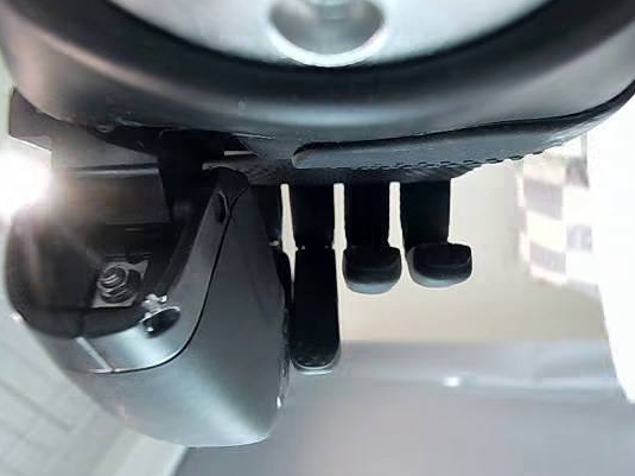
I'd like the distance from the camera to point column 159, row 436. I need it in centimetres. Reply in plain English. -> Point column 159, row 436 sits about 8 cm away.
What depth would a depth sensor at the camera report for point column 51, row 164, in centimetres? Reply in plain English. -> About 6 cm.
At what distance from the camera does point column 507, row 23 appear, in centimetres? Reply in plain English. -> 4 cm or so.
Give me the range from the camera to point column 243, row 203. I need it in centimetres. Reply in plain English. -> 7 cm.
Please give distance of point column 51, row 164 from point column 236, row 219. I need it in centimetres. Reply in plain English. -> ~3 cm
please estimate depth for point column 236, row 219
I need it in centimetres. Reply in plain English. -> Depth: 7 cm.
